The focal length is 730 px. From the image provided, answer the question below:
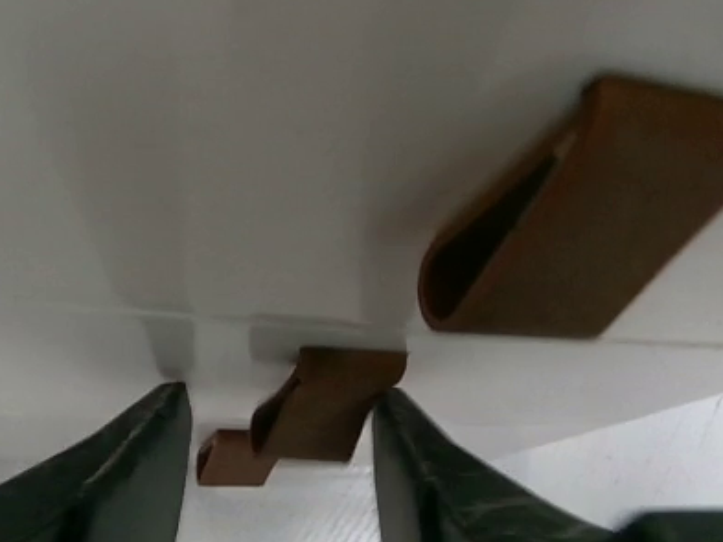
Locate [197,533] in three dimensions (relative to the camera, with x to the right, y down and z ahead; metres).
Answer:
(-0.055, 0.089, 0.235)

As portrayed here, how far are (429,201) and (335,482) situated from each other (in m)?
0.199

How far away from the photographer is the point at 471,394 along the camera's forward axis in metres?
0.171

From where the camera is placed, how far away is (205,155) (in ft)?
0.238

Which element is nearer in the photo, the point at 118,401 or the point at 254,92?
the point at 254,92

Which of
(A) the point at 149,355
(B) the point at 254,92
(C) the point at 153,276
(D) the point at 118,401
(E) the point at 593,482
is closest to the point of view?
(B) the point at 254,92

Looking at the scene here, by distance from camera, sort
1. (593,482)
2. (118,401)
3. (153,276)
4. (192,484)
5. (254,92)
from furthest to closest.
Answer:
(593,482) → (192,484) → (118,401) → (153,276) → (254,92)

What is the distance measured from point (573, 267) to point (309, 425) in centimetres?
8.2

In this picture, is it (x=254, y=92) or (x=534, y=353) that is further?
(x=534, y=353)

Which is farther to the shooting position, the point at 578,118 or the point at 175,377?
the point at 175,377

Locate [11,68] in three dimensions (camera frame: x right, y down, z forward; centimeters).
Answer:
(-3.0, -1.7, 6.0)

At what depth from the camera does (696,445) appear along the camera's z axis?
329mm

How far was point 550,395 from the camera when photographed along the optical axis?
0.180 metres

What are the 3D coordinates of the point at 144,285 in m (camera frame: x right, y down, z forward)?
(-0.031, 0.002, 0.101)

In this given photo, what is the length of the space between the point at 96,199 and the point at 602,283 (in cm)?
5.6

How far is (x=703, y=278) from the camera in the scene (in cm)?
11.3

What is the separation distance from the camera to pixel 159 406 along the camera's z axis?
12.2 centimetres

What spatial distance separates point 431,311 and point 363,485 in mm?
195

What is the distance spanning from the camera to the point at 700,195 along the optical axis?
2.77 inches

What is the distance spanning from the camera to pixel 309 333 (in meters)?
0.121

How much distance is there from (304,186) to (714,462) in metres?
0.315

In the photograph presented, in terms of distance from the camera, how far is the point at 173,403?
0.425 feet
